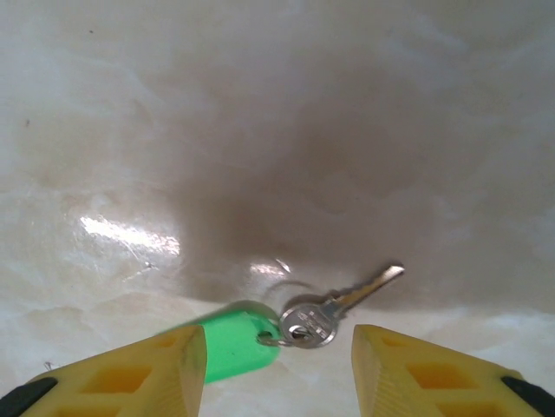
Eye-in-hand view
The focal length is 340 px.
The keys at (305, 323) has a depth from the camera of eleven centimetres.
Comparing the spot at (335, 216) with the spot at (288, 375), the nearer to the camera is the spot at (335, 216).
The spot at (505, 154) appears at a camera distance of eight centimetres.
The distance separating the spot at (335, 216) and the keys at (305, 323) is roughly four centimetres.
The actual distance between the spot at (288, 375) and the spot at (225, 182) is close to seven centimetres.
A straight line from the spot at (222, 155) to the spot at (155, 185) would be two centimetres long.
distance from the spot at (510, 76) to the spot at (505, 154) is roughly two centimetres
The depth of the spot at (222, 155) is nine centimetres.
